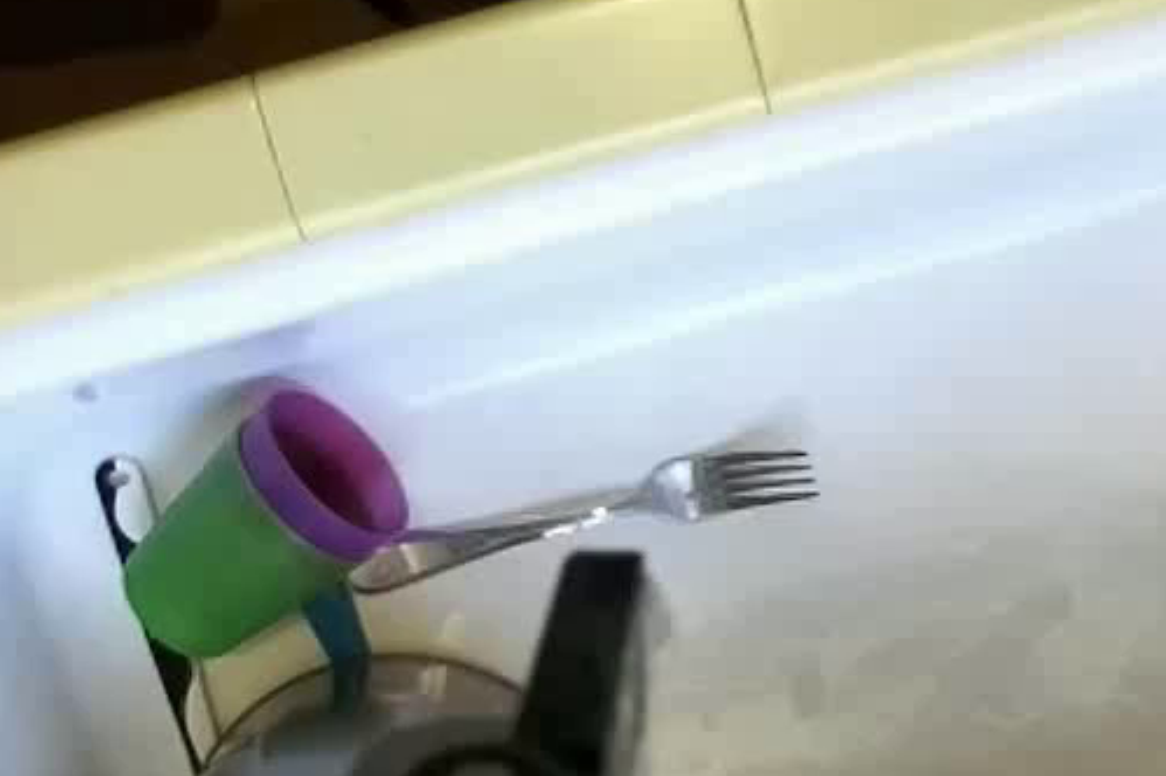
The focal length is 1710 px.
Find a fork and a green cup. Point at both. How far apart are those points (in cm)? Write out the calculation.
Fork: pixel (697, 487), depth ≈ 72.3 cm
Green cup: pixel (290, 506), depth ≈ 66.0 cm
Offset in the image plane ≈ 15.4 cm
Depth offset = 72.3 − 66.0 = 6.3 cm
Distance = √(offset in the image plane² + depth offset²) = √(15.4² + 6.3²) = 16.6 cm
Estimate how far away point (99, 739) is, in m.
0.71
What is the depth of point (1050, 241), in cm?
70.2
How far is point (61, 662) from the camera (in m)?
0.70
